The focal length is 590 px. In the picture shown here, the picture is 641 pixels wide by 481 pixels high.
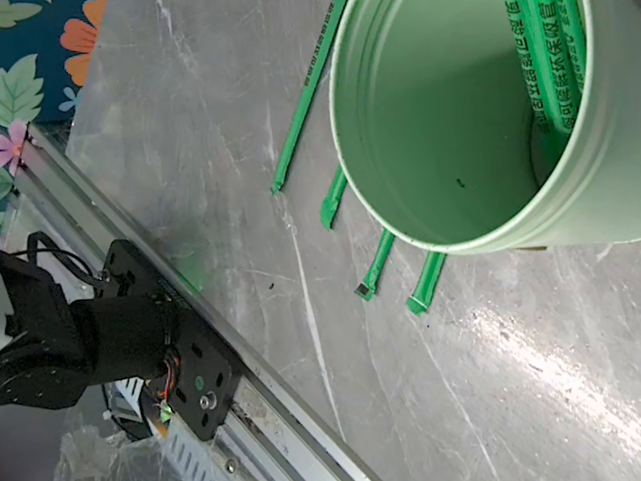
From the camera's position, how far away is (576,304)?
0.998 feet

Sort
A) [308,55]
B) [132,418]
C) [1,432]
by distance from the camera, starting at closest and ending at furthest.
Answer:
[308,55], [132,418], [1,432]

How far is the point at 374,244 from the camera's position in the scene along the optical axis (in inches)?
16.37

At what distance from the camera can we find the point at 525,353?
32.8 cm

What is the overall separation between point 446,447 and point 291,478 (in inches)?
5.75

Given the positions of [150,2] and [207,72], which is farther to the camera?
[150,2]

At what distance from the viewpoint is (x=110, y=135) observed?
67.0 centimetres

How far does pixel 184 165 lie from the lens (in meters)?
0.578

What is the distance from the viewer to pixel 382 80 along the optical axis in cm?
23.1

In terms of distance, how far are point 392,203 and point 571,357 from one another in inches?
6.34

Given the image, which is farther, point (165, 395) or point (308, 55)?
point (165, 395)

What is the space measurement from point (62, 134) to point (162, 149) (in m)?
0.230

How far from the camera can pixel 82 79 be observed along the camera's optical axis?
0.794 m

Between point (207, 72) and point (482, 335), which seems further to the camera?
point (207, 72)

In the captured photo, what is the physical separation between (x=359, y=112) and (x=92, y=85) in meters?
0.534

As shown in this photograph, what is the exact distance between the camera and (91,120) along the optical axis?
699 mm

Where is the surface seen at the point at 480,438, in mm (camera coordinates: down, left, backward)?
(112, -96, -352)

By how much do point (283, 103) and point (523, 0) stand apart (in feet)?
1.096

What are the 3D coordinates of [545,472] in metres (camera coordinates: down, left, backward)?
(0.123, -0.125, -0.319)

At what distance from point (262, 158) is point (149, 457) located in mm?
276

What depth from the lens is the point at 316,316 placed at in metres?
0.457

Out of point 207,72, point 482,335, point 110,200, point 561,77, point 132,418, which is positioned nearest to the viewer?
point 561,77

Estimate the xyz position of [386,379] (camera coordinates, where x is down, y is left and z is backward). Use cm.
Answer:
(8.6, -4.7, -40.7)
